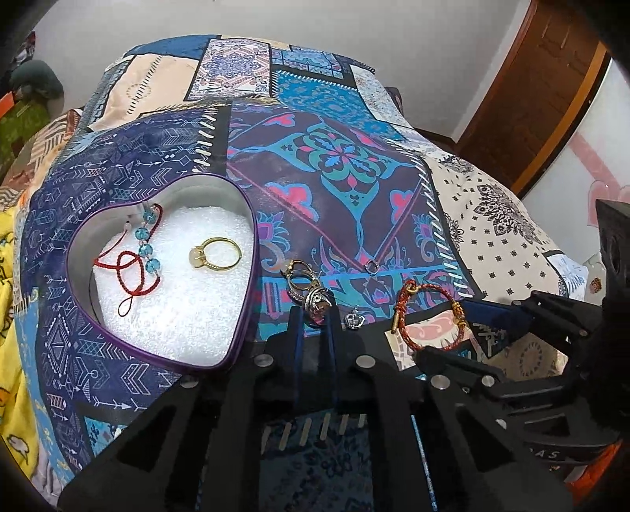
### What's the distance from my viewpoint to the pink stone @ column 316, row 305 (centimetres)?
13.2 centimetres

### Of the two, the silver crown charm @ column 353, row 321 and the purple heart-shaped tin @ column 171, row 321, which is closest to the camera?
the purple heart-shaped tin

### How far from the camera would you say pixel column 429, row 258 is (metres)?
0.189 metres

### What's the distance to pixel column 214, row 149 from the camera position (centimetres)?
16.0 centimetres

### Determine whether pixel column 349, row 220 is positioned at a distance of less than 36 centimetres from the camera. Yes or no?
yes

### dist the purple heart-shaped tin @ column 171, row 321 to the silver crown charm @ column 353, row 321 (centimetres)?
9.6 centimetres

